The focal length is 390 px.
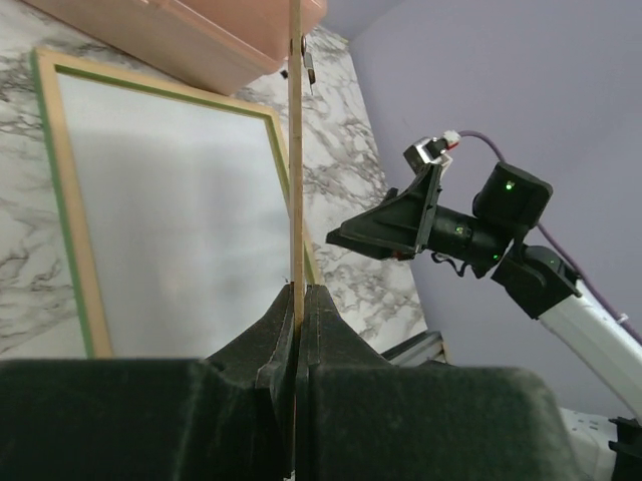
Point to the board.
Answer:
(295, 150)

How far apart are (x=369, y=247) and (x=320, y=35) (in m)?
0.606

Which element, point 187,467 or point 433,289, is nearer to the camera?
point 187,467

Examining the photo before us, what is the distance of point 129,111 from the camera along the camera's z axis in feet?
1.524

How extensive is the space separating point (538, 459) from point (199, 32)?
1.672 feet

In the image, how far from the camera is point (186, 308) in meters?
0.451

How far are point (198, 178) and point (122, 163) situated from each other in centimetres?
9.7

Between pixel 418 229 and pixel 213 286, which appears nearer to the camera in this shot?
pixel 418 229

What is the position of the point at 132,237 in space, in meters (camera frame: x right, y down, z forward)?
(-0.208, -0.008, 0.426)

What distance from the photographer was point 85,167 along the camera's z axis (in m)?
0.408

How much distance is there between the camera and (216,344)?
46.8 centimetres

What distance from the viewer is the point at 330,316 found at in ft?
0.353

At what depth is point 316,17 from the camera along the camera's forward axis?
45.2 cm

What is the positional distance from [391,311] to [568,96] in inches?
20.27

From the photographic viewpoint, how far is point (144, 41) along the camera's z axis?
1.495ft

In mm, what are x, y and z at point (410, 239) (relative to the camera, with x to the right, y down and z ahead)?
(94, -6, 424)

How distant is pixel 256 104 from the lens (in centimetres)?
62.7

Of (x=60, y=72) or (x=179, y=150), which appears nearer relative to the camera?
(x=60, y=72)
